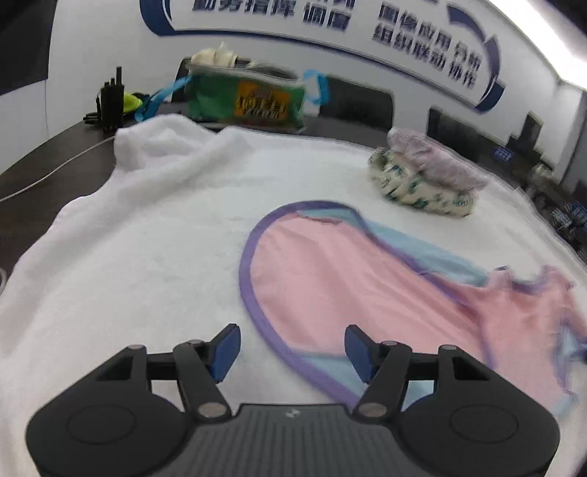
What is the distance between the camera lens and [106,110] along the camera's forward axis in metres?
0.448

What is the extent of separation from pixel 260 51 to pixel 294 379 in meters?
2.548

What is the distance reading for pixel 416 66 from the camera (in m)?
1.984

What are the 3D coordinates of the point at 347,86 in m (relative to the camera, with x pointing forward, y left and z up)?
(1.378, -0.331, 1.092)

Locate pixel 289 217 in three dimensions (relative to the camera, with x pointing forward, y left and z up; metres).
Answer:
(0.290, 0.004, 0.053)

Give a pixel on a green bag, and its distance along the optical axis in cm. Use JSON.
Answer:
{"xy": [250, 98], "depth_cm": 52.5}

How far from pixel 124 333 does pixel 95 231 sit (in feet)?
0.385

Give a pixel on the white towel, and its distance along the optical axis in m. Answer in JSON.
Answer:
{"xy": [147, 227], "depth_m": 0.236}

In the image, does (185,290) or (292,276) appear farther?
(292,276)

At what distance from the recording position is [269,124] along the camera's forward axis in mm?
579

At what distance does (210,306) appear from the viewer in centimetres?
18.5

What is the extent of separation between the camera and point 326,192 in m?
0.363

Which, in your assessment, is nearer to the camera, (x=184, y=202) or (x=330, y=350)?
(x=330, y=350)

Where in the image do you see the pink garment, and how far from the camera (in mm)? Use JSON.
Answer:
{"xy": [352, 279], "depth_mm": 229}

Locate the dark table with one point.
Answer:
(44, 153)

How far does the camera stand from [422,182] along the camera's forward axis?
357mm

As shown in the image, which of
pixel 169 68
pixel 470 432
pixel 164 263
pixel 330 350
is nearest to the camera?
pixel 470 432

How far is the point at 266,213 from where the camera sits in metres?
0.291

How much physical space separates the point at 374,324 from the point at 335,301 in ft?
0.113

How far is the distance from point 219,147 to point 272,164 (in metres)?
0.088

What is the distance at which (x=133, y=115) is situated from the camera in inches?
22.95
